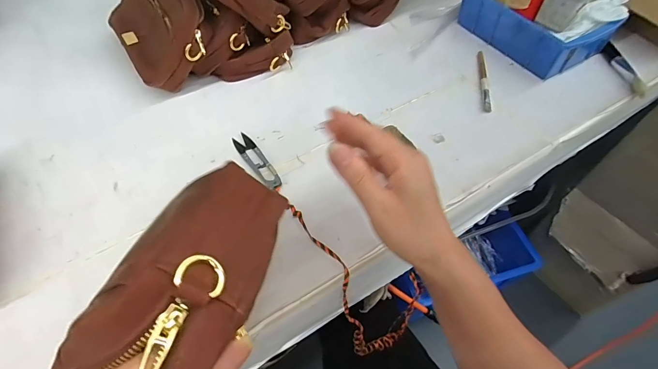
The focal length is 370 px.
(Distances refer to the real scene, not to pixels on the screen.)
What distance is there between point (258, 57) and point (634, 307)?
108.6 centimetres

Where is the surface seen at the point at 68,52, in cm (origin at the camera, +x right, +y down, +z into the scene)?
(-41.4, -21.0, 59.0)

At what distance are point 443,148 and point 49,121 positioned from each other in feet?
1.699

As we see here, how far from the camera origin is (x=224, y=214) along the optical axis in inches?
7.77

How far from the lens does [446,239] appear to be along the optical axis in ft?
0.896

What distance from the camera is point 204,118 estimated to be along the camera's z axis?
0.495 meters

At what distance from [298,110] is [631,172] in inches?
30.60

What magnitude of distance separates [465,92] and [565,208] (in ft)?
1.922

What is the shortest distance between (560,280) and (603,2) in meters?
0.779

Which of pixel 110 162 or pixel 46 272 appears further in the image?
pixel 110 162

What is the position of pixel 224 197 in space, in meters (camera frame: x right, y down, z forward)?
(-0.057, 0.007, 0.203)

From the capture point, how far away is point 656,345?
995 mm

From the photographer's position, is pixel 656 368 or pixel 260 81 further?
pixel 656 368

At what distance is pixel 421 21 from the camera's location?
24.46 inches

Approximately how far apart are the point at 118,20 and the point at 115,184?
0.278 metres

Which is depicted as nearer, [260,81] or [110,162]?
[110,162]

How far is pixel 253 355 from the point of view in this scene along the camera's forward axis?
0.402 meters

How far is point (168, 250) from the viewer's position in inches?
7.05

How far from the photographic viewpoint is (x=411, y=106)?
0.502 m

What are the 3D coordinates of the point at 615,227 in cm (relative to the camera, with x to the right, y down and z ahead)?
(64.5, 9.8, 83.6)

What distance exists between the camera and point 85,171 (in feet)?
1.460

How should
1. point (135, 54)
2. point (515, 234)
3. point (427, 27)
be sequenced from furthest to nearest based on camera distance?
point (515, 234)
point (427, 27)
point (135, 54)

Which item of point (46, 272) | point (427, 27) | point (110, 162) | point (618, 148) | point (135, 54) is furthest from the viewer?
point (618, 148)
